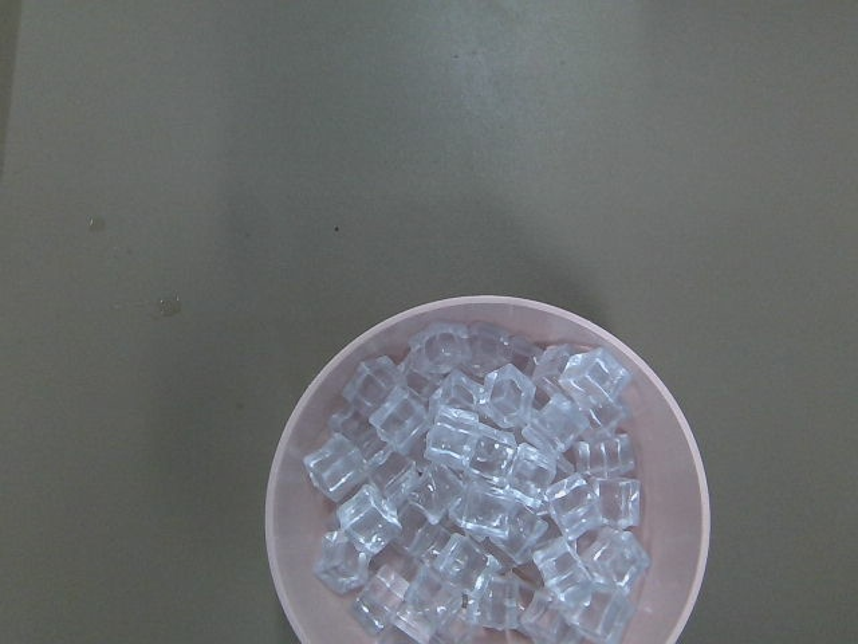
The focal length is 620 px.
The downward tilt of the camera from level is 88 deg.
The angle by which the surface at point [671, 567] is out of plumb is 10 deg.
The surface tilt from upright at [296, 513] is 13 deg.
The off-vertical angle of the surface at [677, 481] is 11 deg.
